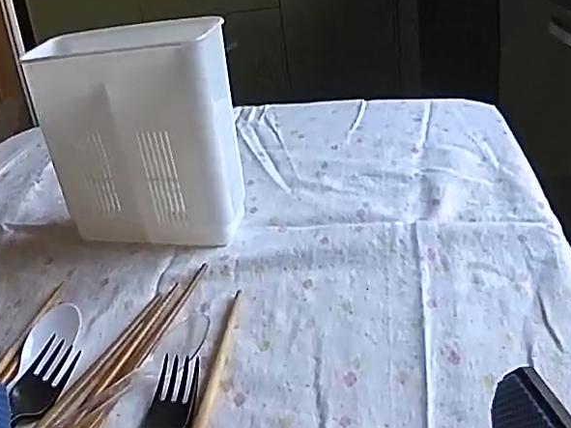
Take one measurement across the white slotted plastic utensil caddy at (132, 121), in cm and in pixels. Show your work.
Physical span ≈ 16.4 cm
Edge pixels: (120, 27), (148, 242)
Span in the image = sqrt((148 - 120)^2 + (242 - 27)^2) = 217 px
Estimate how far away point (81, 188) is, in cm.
44.3
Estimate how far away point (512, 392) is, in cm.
10.2
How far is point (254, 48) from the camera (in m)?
2.00
